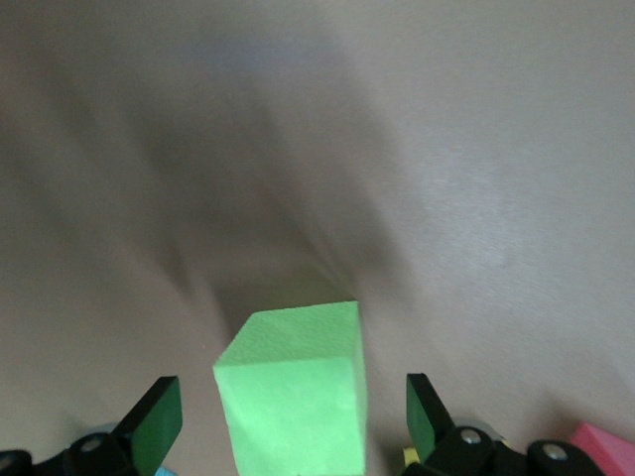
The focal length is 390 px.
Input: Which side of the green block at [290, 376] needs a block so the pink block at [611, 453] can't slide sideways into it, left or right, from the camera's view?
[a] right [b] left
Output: a
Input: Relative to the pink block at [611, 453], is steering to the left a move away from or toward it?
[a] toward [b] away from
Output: b
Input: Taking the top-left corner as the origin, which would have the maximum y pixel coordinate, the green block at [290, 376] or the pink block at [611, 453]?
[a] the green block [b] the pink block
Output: b
